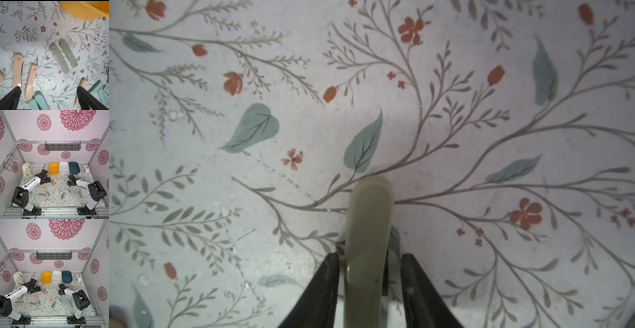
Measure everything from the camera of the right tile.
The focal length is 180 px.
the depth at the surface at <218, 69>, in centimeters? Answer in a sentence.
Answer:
The surface at <218, 69> is at a depth of 9.9 centimeters.
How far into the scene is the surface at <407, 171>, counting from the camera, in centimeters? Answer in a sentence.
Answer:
The estimated depth of the surface at <407, 171> from the camera is 9.8 centimeters.
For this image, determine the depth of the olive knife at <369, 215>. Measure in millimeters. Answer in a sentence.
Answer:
The olive knife at <369, 215> appears at a camera distance of 89 millimeters.
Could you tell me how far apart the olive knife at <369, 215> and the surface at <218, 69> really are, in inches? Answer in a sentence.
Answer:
The segment joining the olive knife at <369, 215> and the surface at <218, 69> has a length of 4.3 inches.
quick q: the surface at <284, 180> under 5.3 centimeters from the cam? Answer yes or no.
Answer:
No
